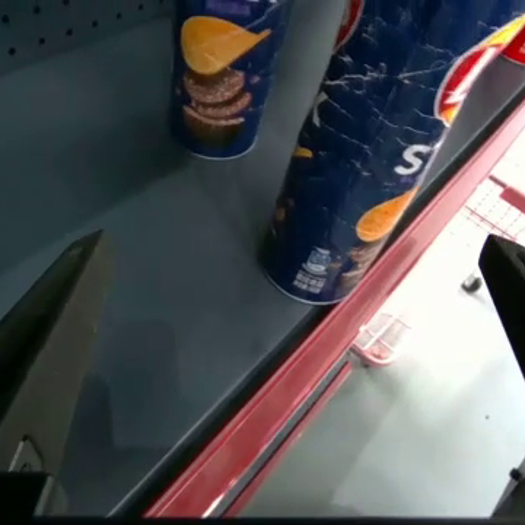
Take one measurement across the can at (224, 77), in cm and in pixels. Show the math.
Real span ~ 6.4 cm
Endpoints: (173, 75), (272, 80)
Span in pixels = sqrt((272 - 173)**2 + (80 - 75)**2) = 99 px
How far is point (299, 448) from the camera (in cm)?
115.4
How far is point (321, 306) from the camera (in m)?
0.292
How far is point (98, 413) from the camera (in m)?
0.230
